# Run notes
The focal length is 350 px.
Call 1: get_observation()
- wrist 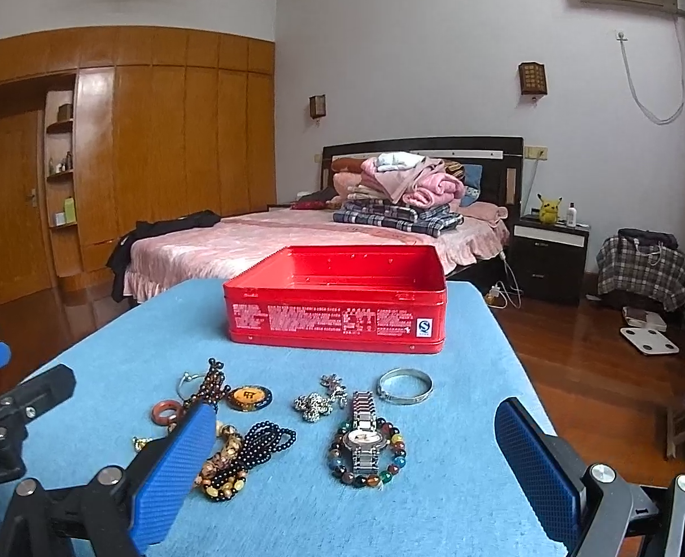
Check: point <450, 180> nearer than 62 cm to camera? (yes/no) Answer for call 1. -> No
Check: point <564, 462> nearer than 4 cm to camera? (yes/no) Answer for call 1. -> No
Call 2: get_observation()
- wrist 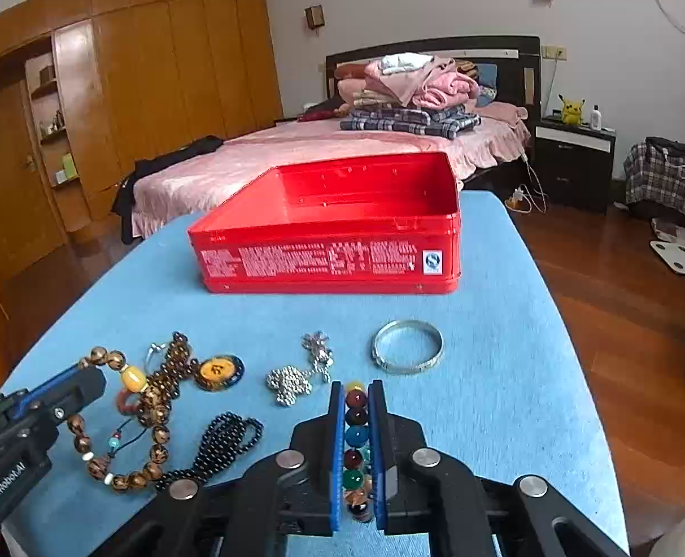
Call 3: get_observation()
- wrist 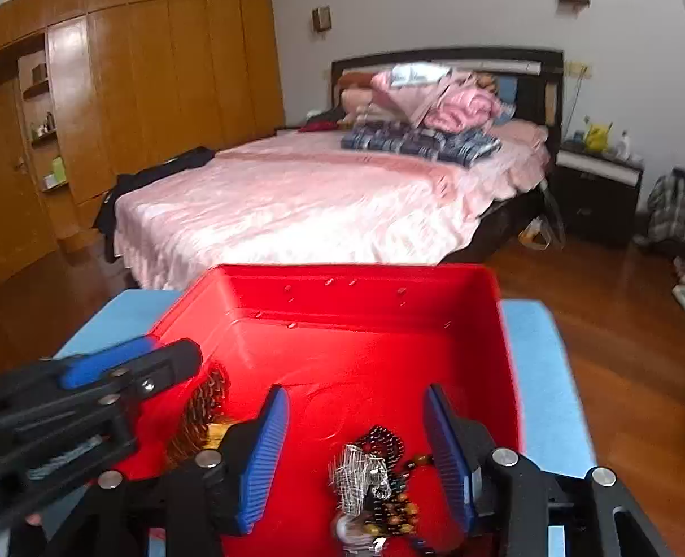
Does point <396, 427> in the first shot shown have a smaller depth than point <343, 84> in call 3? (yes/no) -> Yes
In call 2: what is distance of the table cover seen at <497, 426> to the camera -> 16.1 cm
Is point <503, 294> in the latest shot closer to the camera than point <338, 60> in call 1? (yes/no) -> Yes
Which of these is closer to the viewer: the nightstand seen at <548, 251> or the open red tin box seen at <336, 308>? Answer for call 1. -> The open red tin box
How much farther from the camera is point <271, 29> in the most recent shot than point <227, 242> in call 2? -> 262.4 cm
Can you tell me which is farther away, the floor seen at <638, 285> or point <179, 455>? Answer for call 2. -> The floor seen at <638, 285>
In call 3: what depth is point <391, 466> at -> 18.2 cm
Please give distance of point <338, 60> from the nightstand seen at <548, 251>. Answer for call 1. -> 263.9 cm
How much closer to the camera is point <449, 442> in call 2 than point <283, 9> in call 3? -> 257.0 cm
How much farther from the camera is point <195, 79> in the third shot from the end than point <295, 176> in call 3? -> 185.3 cm
